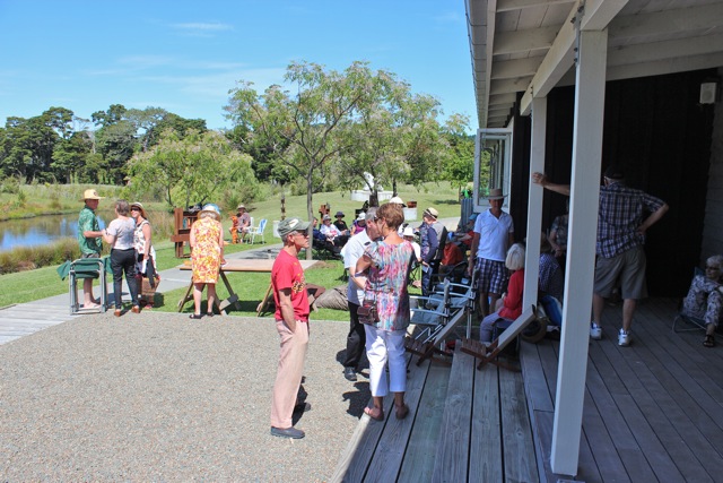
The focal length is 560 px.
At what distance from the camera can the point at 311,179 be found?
13000 mm

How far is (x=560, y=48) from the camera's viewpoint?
3342 millimetres

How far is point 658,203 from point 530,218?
3.37 ft

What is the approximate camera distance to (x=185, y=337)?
709cm

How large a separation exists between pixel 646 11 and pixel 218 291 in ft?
28.5

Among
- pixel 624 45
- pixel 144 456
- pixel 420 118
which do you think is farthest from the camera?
pixel 420 118

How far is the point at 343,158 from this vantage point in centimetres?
1611

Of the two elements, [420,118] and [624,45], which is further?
[420,118]

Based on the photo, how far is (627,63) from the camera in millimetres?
3537

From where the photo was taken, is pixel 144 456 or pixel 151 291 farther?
pixel 151 291

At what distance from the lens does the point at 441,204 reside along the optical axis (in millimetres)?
37344

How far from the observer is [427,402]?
14.4ft

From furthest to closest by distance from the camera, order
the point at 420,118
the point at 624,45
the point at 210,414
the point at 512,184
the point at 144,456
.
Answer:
the point at 420,118, the point at 512,184, the point at 210,414, the point at 144,456, the point at 624,45

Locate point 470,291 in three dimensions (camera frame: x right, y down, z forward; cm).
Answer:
(110, 50, 569)

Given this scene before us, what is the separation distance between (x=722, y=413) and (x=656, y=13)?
7.69 ft

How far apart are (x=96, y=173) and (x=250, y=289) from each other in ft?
222

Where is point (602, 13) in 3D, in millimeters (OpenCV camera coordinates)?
(982, -929, 2297)

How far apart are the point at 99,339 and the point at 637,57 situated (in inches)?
257

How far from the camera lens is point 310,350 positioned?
21.3ft

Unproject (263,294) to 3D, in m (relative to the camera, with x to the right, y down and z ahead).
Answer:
(-1.69, 0.92, 9.76)

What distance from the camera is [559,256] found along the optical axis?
6.59 meters

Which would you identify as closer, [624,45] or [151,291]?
[624,45]

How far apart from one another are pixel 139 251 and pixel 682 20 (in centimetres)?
764
